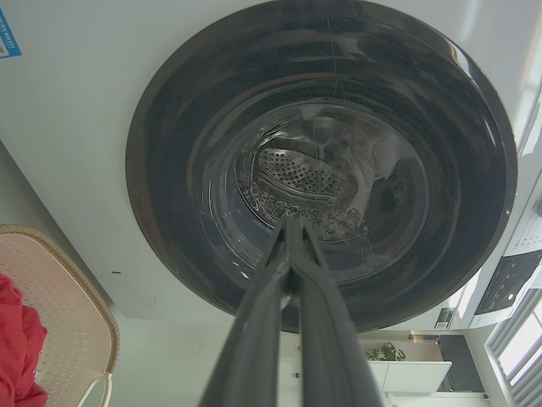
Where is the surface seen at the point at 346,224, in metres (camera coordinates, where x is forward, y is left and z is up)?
(0.425, -0.120, -0.032)

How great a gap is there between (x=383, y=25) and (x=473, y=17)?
0.088 meters

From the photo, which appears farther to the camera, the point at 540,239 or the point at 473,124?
the point at 540,239

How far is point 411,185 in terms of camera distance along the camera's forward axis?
0.334m

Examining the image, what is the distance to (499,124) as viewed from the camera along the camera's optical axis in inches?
9.86

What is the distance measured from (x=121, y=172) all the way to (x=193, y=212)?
0.112 m

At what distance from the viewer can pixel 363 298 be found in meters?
0.438

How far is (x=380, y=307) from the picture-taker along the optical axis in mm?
431

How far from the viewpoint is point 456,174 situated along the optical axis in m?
0.294

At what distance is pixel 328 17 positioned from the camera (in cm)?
23.8

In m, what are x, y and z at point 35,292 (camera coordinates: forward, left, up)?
(0.404, 0.344, -0.130)

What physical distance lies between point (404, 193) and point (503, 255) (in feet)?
0.701

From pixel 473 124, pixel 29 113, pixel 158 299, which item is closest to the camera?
pixel 473 124

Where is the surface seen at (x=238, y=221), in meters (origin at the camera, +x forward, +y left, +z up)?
(0.440, 0.050, -0.028)

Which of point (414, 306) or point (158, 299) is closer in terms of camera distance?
point (414, 306)

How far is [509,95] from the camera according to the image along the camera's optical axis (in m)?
0.266

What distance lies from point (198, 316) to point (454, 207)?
0.512 meters

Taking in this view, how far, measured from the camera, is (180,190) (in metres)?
0.372

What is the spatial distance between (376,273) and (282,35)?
0.348 meters

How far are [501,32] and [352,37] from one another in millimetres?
141

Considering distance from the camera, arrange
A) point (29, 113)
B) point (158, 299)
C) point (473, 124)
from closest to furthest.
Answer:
point (473, 124) < point (29, 113) < point (158, 299)

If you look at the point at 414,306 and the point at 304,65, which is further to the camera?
the point at 414,306

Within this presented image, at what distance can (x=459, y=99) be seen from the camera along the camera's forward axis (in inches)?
9.88
